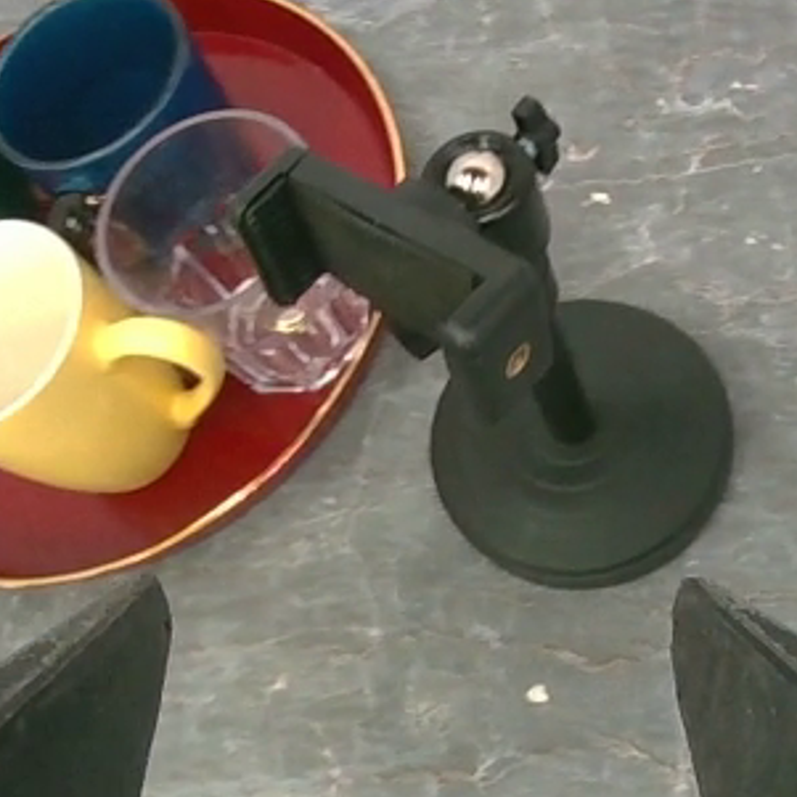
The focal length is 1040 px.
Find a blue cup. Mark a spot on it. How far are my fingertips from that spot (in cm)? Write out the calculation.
Where the fingertips would meet: at (419, 605), depth ≈ 14.9 cm
Blue cup: at (104, 67), depth ≈ 45.0 cm
Ahead = object depth − fingertip depth = 45.0 − 14.9 = 30.1 cm
Right of the fingertips ≈ -14.1 cm
Down from the fingertips ≈ -19.2 cm
Straight-line distance = √(ahead² + right² + down²) = √(30.1² + (-14.1)² + (-19.2)²) = 38.4 cm
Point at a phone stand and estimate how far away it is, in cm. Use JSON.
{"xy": [581, 430], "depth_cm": 36.7}
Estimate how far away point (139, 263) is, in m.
0.389
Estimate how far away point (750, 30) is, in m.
0.437
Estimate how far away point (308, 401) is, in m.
0.425
